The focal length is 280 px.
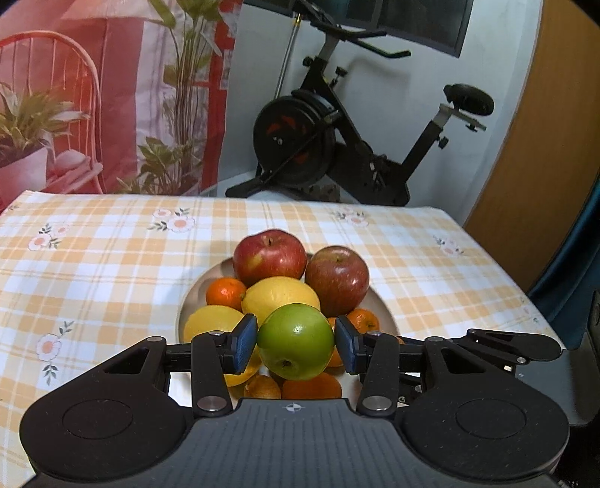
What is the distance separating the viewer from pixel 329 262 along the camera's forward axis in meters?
0.25

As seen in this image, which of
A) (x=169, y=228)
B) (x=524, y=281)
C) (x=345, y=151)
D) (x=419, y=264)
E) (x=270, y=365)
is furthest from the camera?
(x=345, y=151)

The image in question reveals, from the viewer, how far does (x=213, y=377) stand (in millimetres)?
73

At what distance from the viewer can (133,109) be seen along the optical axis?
0.55 m

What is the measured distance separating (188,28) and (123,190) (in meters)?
0.49

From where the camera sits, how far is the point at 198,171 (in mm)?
899

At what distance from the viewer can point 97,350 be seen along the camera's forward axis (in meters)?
0.19

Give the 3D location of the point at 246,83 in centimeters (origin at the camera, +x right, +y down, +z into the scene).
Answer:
(-25.1, -90.2, 126.6)

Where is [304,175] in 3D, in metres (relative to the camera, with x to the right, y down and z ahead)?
(0.050, -0.394, 1.349)

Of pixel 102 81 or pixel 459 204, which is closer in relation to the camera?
pixel 102 81

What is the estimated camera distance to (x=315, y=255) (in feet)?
0.87

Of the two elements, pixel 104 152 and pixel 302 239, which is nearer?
pixel 302 239

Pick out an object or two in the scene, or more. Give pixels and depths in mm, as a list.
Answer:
- yellow checked cloth (94,263): 263 mm
- exercise bike (338,150): 1206 mm
- green apple (295,342): 135 mm
- pale bowl (384,312): 264 mm

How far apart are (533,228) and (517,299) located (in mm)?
419

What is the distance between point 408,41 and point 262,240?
1371 millimetres

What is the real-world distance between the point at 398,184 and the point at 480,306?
2.816ft

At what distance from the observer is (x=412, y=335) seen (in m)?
0.28

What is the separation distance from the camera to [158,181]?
0.75 meters
